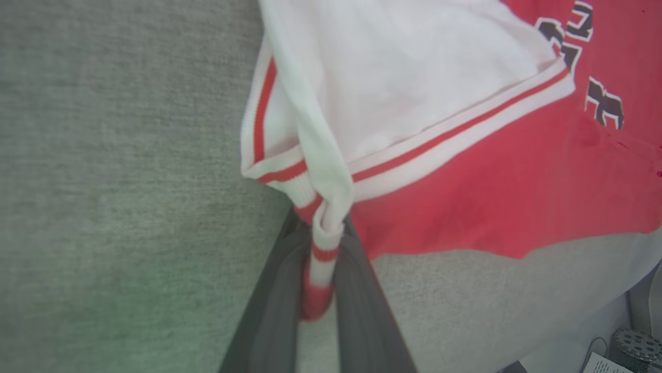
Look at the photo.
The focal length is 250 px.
**Question:** Give me the depth of point (277, 112).
Options: 3.2 in | 1.6 in | 0.8 in | 6.4 in
**Answer:** 3.2 in

**Question:** Give me the range from the camera to point (555, 136).
Options: 11.7 in | 5.4 in
**Answer:** 5.4 in

**Question:** Camera-to-point (143, 259) range?
Options: 3.0 in | 5.1 in
**Answer:** 3.0 in

**Question:** Distance of point (143, 259) relative to point (555, 136)?
Options: 12.2 in | 7.9 in
**Answer:** 7.9 in

**Question:** Camera-to-point (93, 295) range?
Options: 5.2 in | 2.8 in
**Answer:** 2.8 in

**Question:** At what distance from the camera does point (54, 72) appear?
Options: 2.4 in | 3.8 in | 6.0 in | 1.5 in
**Answer:** 2.4 in

**Question:** How far does point (399, 166) lie from the point of view of this shot?
Options: 3.8 in | 8.0 in | 1.8 in
**Answer:** 3.8 in

